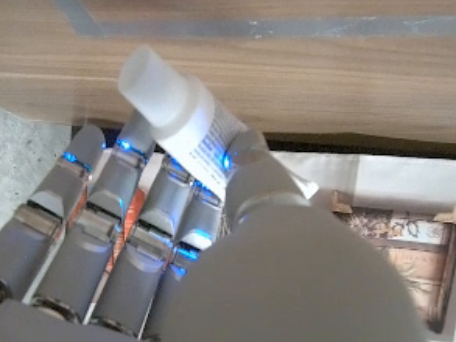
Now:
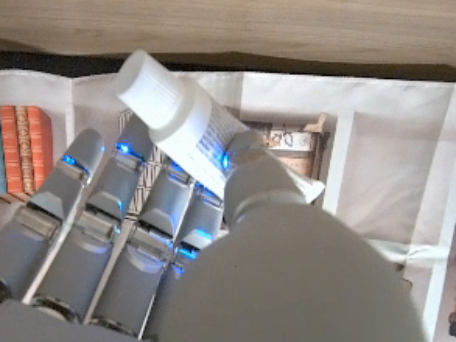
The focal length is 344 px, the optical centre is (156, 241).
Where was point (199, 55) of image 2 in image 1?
[308, 135]
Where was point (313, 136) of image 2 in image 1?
[446, 227]
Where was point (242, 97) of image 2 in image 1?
[356, 182]
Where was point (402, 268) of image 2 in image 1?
out of view
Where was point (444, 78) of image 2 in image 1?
out of view
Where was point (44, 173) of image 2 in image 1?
hidden
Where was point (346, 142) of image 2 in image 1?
out of view
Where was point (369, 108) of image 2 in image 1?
out of view
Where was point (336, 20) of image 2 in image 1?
out of view
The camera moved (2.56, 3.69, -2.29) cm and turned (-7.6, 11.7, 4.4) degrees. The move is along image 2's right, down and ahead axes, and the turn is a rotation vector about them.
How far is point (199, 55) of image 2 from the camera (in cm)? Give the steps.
Same point in image 1: (308, 135)
Lens distortion: small, but non-square pixels can throw off triangulation
Depth by eye ≈ 43.0 cm
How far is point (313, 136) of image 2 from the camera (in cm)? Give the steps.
Same point in image 1: (446, 227)
Lens distortion: small, but non-square pixels can throw off triangulation
Depth by eye ≈ 43.5 cm
